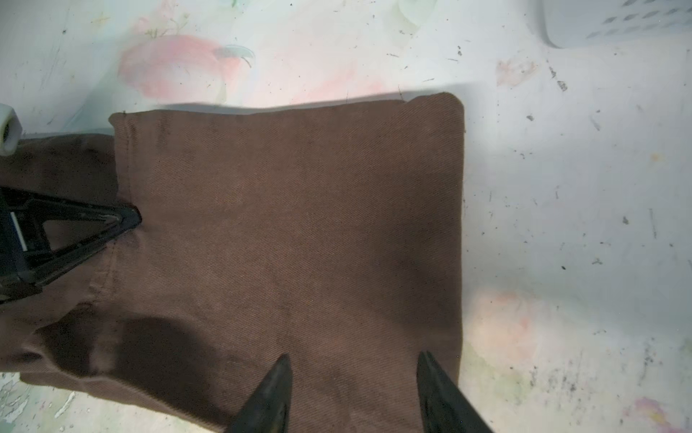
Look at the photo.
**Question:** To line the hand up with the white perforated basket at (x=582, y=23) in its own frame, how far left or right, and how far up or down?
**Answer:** 15.1 centimetres right, 12.6 centimetres up.

